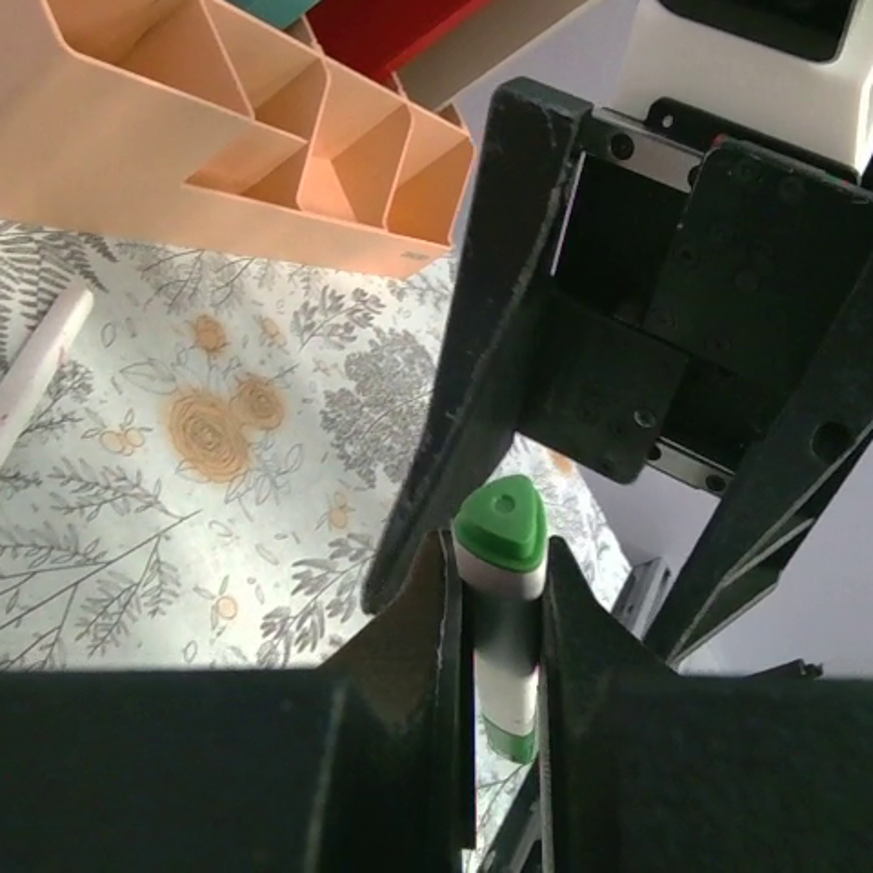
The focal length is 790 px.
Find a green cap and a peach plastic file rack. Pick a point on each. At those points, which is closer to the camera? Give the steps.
Green cap: pixel (501, 519), depth ≈ 11.3 cm
Peach plastic file rack: pixel (142, 119), depth ≈ 27.7 cm
Compare the depths: 11.3 < 27.7
Answer: green cap
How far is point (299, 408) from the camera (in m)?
0.401
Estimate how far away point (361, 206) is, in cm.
48.0
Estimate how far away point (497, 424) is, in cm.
19.8
